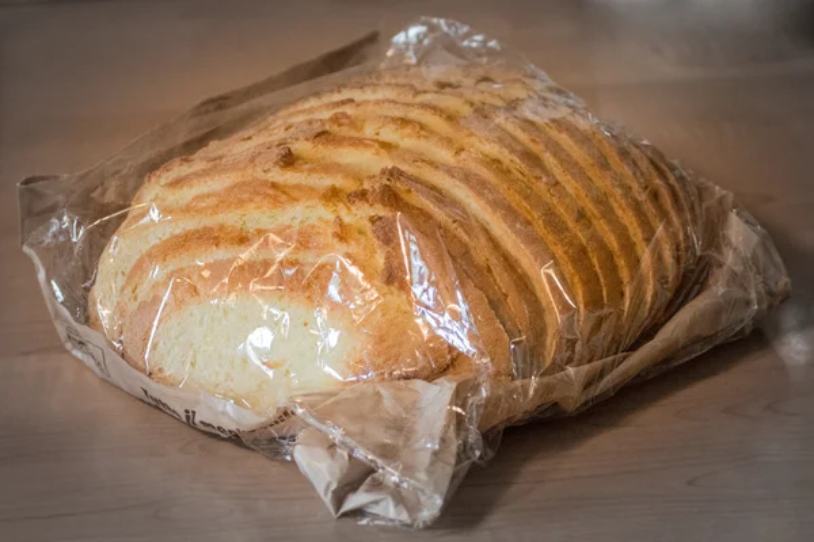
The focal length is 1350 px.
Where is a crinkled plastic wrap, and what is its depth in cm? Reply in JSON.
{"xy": [345, 317], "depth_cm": 56.2}
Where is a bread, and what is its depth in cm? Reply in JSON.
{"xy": [395, 241], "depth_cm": 57.1}
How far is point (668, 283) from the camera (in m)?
0.62
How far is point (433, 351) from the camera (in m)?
0.56
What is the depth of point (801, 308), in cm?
67.3
